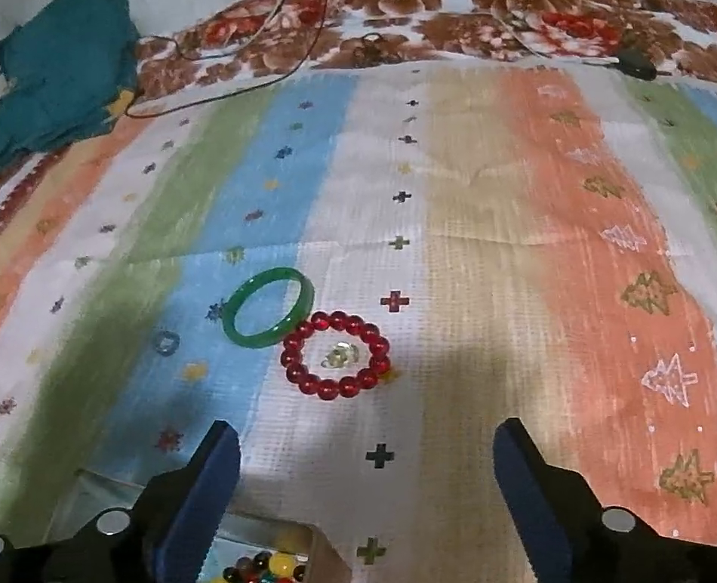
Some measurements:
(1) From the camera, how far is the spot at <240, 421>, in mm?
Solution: roughly 284 mm
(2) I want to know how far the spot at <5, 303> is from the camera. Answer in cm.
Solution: roughly 41.5 cm
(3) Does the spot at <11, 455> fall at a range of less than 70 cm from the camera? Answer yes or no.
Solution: yes
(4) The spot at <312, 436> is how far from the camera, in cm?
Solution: roughly 26.9 cm
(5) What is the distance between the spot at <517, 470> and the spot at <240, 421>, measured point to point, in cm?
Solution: roughly 22.4 cm
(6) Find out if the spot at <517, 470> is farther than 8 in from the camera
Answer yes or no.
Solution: no
